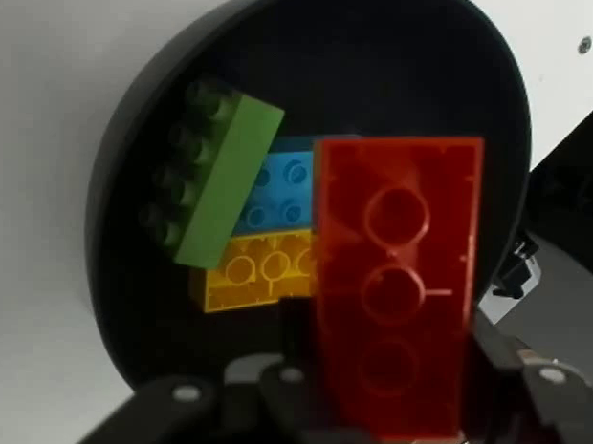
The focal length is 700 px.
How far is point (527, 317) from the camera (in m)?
1.439
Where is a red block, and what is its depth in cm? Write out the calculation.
Position in the image: (398, 185)
Edges: (392, 436), (399, 138)
Span in the image = sqrt((399 - 392)^2 + (436 - 138)^2) = 298 px
Real span: about 6.2 cm
Distance from the camera = focal length * real span / span in the image = 700 * 6.2 / 298 = 14.6 cm
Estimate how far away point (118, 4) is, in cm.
23.3
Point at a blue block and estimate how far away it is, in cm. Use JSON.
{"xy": [279, 200], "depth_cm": 26.2}
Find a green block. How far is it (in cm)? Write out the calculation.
Position in the image: (224, 133)
Edges: (169, 254), (239, 93)
Span in the image = sqrt((239 - 169)^2 + (254 - 93)^2) = 176 px
Real span: about 6.0 cm
Distance from the camera = focal length * real span / span in the image = 700 * 6.0 / 176 = 23.9 cm
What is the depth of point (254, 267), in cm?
27.1
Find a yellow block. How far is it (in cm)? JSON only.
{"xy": [262, 273], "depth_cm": 27.5}
